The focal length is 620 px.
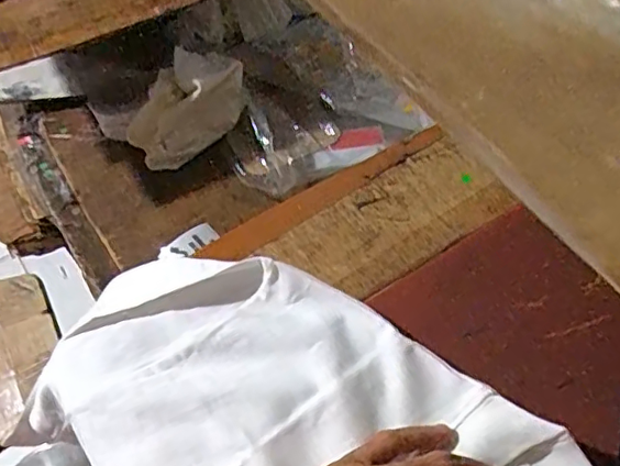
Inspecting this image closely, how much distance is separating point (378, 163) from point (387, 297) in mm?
125

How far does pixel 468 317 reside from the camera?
1.339 feet

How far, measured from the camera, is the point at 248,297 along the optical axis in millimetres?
425

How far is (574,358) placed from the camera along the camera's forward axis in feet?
1.26

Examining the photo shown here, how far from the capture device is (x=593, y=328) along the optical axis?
1.287 feet

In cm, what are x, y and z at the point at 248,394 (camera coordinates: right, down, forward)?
(-3.7, 9.7, 37.3)

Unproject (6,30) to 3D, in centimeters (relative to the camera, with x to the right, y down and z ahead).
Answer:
(-31.0, -20.7, 63.2)

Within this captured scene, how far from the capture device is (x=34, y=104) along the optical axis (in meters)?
0.79

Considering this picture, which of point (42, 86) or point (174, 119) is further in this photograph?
point (42, 86)

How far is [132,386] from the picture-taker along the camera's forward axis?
0.39 m

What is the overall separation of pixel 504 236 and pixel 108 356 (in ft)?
0.94

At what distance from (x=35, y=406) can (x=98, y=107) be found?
0.44m

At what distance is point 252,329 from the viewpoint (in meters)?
0.41

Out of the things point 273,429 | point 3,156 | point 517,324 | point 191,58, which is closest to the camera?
point 273,429

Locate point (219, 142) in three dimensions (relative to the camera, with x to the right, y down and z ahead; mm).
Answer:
(-104, -104, 708)

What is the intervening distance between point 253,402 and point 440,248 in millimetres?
173

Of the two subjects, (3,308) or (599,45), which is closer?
(599,45)

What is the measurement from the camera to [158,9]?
617 mm

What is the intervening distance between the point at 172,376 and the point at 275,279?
0.298 feet

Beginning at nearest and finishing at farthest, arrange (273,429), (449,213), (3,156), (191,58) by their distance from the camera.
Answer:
(273,429), (449,213), (191,58), (3,156)

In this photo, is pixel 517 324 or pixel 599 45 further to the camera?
pixel 517 324

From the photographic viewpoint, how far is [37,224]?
716 mm

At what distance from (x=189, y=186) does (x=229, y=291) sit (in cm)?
29.2
